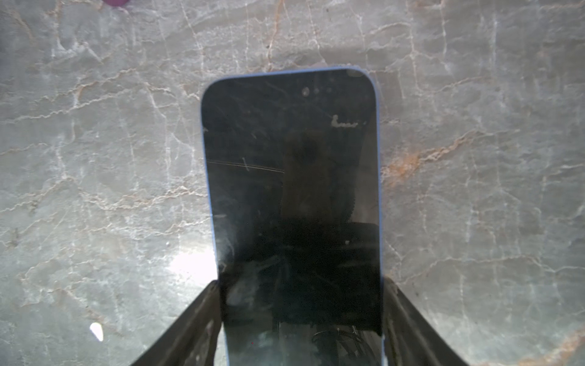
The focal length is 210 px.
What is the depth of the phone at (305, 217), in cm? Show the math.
Physical span: about 6.8 cm
Opposite edges: (212, 221), (379, 215)
Span in pixels = sqrt((379 - 212)^2 + (221 - 215)^2) = 167 px
Distance from the camera = focal length * physical span / span in pixels = 210 * 6.8 / 167 = 8.6 cm
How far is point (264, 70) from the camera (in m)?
0.11
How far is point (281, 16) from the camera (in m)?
0.11
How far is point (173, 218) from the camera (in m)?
0.12
